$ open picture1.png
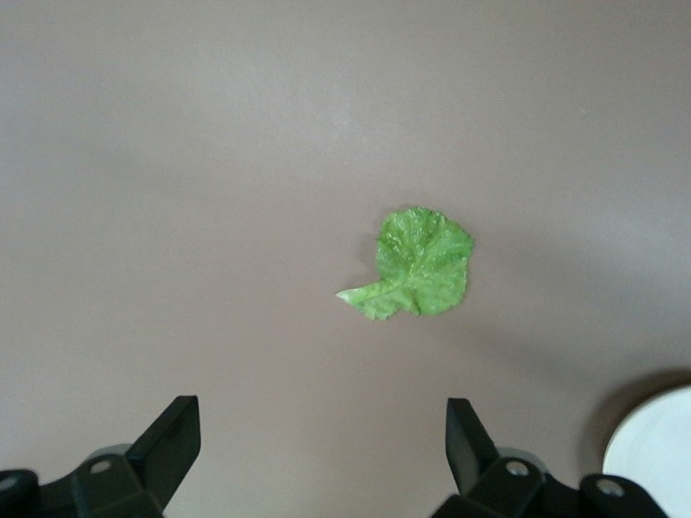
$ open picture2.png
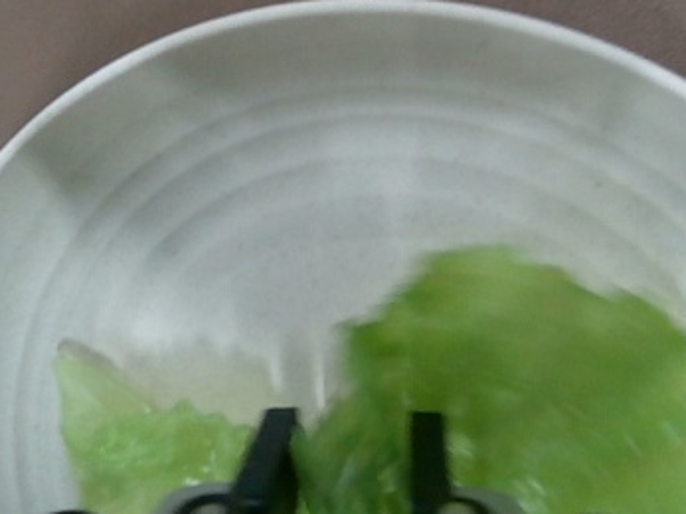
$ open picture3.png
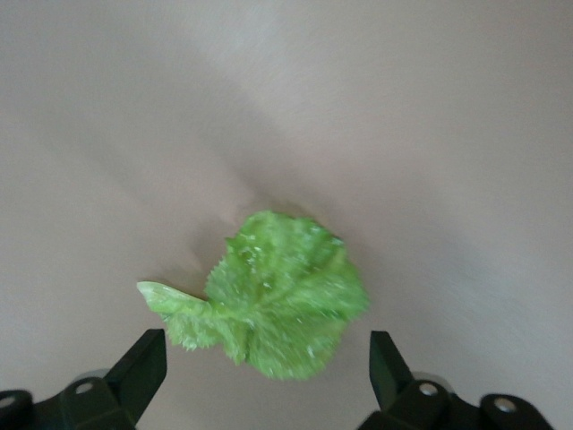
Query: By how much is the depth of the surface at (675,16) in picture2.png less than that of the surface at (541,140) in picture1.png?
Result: 31.0cm
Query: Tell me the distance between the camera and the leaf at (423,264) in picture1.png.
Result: 49.5cm
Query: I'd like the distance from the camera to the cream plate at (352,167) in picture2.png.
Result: 15.9cm
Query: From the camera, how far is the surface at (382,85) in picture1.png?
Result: 47.3cm
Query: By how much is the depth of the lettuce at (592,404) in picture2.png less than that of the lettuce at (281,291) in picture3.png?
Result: 11.1cm
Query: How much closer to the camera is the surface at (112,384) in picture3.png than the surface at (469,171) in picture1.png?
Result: 36.1cm
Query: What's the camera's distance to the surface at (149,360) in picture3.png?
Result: 13.6cm
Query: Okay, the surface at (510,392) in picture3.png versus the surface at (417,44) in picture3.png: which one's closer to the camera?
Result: the surface at (417,44) in picture3.png
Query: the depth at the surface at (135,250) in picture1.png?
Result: 56.9cm
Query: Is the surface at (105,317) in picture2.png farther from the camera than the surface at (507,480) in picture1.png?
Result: yes
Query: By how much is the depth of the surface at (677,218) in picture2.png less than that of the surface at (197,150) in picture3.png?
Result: 10.7cm
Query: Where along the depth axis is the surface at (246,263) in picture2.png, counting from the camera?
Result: 17.2cm
